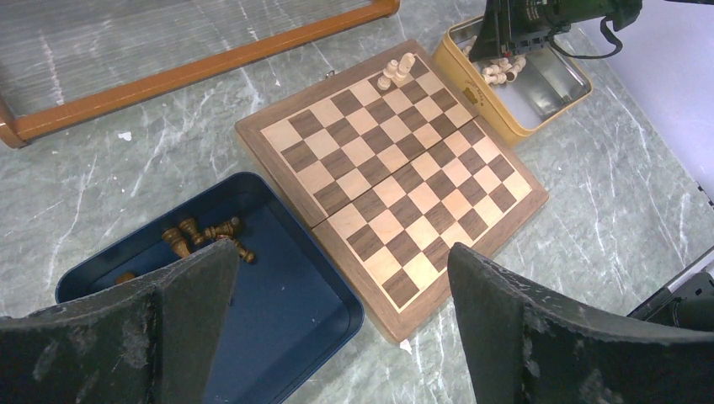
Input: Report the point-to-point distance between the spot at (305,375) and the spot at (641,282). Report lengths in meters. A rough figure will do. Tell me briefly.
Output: roughly 0.48 metres
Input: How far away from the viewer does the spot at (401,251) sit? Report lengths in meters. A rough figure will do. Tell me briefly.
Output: About 0.39 metres.
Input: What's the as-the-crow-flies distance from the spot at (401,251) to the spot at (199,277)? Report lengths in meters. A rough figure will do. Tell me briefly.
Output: Close to 0.30 metres.
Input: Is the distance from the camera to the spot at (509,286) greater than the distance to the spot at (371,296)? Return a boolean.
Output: false
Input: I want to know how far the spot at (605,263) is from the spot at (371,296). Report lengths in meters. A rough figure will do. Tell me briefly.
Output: Just about 0.35 metres.
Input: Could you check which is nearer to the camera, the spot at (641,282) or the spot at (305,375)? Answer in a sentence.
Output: I'd say the spot at (305,375).
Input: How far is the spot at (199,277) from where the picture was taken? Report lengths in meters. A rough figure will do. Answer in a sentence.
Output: The camera is 0.11 metres from the spot at (199,277).
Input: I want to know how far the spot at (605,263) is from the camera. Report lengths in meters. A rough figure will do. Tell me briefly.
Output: About 0.50 metres from the camera.
